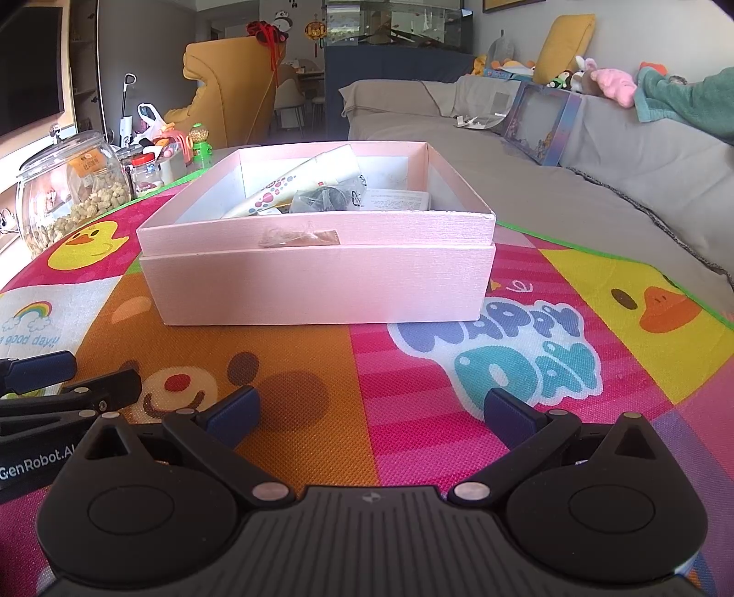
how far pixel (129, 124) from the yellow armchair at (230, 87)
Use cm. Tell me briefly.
194.5 cm
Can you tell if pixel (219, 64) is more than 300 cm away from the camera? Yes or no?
no
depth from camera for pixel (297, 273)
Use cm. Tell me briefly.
17.6 cm, roughly.
